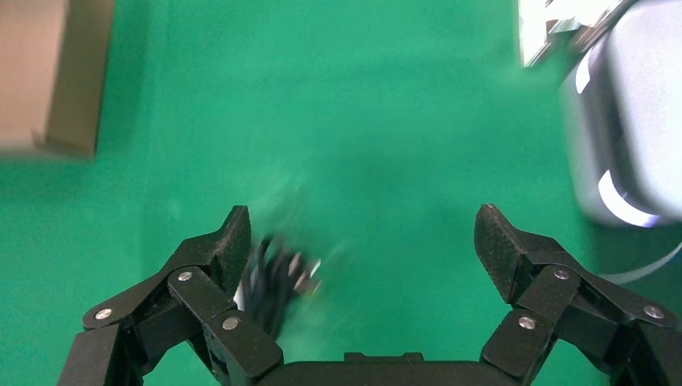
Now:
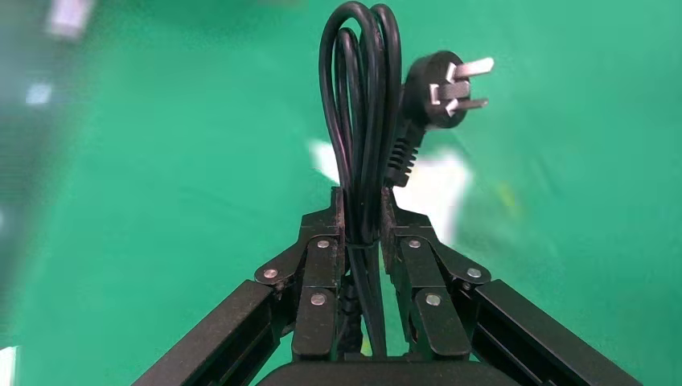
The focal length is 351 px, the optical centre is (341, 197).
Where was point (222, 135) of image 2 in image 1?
[60, 251]
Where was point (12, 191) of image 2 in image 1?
out of view
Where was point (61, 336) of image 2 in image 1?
out of view
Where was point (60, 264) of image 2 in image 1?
out of view
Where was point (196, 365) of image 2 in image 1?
on the gripper
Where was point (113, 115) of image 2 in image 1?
out of view
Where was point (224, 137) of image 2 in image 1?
[63, 252]
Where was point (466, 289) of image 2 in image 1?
on the gripper
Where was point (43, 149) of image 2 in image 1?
out of view
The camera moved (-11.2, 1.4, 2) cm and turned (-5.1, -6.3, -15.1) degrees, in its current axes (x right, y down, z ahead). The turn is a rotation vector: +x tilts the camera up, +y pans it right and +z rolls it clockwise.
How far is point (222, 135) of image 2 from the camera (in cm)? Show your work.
Same point in image 1: (60, 251)
Lens distortion: small
Without the rotation = (60, 251) rotated by (5.1, 6.3, 15.1) degrees = (118, 153)
Parallax in x = 118 - 222 = -104 px
Pixels from centre = 118 - 341 = -223 px
Depth = (focal length × move right - pixels from centre × move ahead) / parallax = (351 × (-11.2) - (-223) × 2) / (-104) = (-3931.2 - (-446)) / (-104) = -3485.2 / (-104) = 33.5 cm
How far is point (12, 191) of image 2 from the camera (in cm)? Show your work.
Same point in image 1: out of view, so can't triangulate
Estimated depth ≈ 40.3 cm
